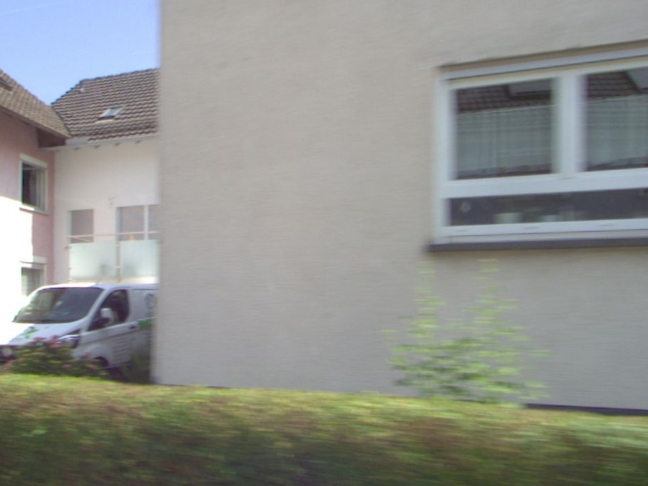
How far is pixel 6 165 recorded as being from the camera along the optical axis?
16501 mm

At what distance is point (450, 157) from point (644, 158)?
49.6 inches

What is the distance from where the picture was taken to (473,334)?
13.4 feet

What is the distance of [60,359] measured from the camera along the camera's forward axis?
7.64 meters

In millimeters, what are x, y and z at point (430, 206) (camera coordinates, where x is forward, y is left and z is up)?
(5227, -761, 250)

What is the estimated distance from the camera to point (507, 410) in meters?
4.02

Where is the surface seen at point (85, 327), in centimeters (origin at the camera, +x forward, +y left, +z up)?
(1058, 393, -132)

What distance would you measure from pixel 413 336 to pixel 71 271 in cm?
1260

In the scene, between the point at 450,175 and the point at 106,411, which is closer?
the point at 106,411

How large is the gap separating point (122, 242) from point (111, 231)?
301 cm

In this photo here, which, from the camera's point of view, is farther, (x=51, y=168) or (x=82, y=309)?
(x=51, y=168)

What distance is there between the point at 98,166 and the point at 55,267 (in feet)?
10.1

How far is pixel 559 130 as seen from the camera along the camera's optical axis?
523 cm

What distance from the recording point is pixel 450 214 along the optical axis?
209 inches

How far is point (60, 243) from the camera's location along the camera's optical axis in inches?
732

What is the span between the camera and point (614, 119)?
5194 mm

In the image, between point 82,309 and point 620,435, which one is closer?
point 620,435

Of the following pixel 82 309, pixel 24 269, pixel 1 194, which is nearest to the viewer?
pixel 82 309

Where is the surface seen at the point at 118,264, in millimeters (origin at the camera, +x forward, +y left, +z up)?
(15236, 4810, -447)

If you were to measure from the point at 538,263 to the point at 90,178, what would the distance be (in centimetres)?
1582

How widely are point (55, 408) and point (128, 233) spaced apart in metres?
14.7

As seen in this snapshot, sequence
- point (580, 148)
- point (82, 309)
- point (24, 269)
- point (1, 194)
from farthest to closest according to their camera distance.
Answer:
point (24, 269) > point (1, 194) > point (82, 309) > point (580, 148)

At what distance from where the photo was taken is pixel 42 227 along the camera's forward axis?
59.0ft
